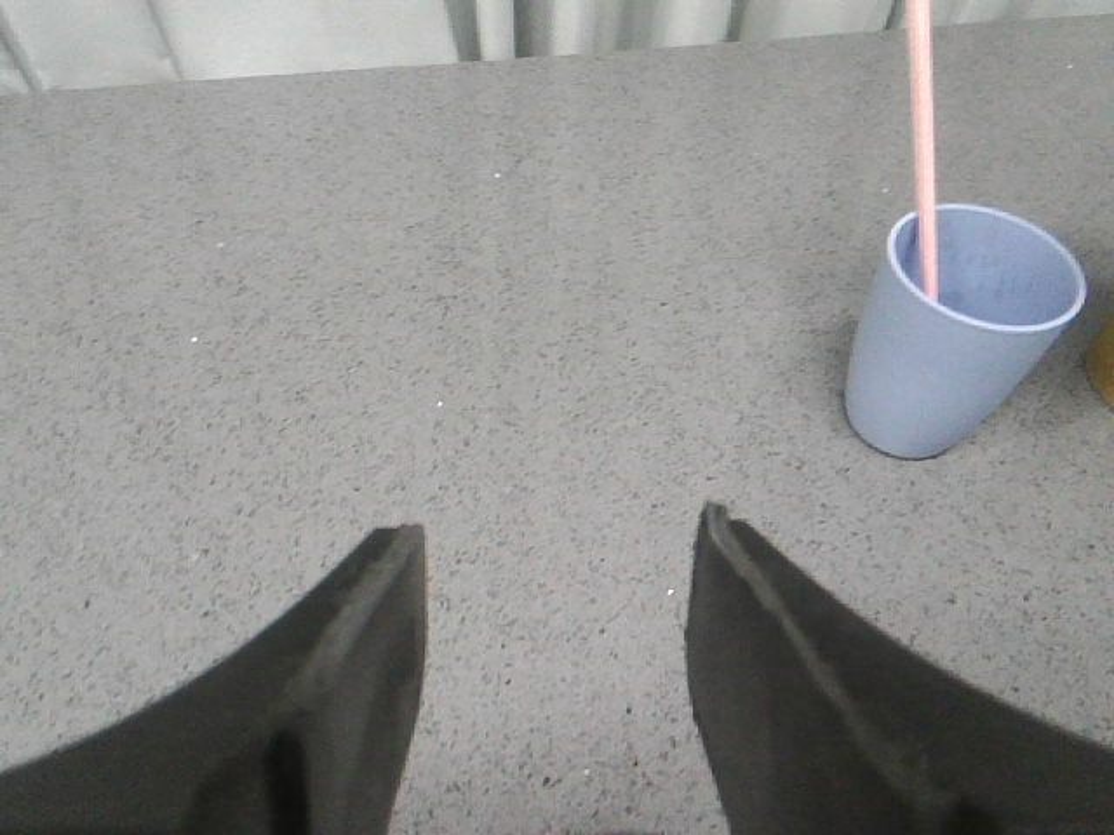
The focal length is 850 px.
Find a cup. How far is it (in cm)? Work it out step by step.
Position in the image: (933, 366)
Opposite edges: (854, 427), (1025, 221)
Size in the image = sqrt((1025 - 854)^2 + (427 - 221)^2) = 268 px
Real size ≈ 11.7 cm
Distance from the camera = focal length * real size / size in the image = 850 * 11.7 / 268 = 37.1 cm
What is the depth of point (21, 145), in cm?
54.6
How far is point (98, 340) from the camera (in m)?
0.444
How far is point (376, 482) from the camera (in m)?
0.395
